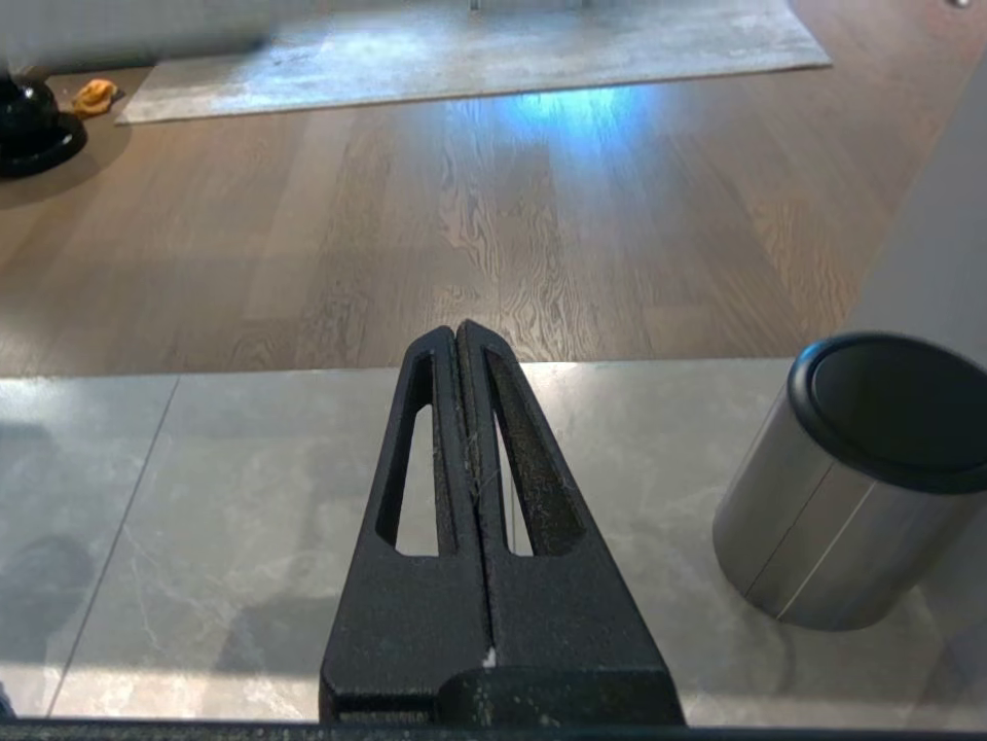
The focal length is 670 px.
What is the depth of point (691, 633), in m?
0.795
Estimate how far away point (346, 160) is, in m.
1.611
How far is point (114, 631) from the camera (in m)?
0.881
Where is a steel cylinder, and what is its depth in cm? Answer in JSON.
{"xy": [864, 484], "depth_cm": 60.7}
